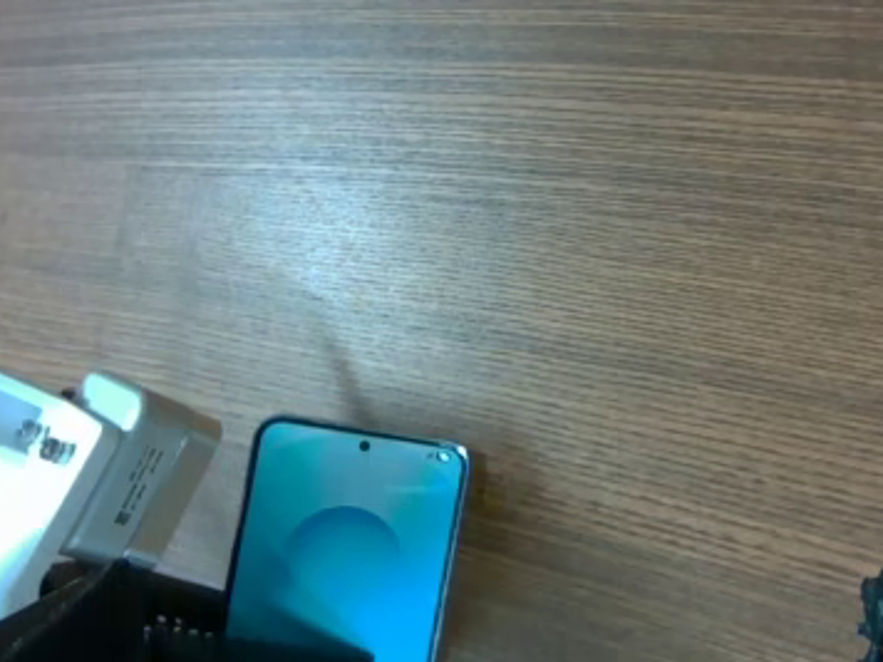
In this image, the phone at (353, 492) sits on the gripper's left.
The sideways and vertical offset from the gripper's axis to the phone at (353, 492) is 0.056 metres to the left and 0.084 metres down.
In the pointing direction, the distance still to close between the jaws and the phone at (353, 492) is 0.135 metres.
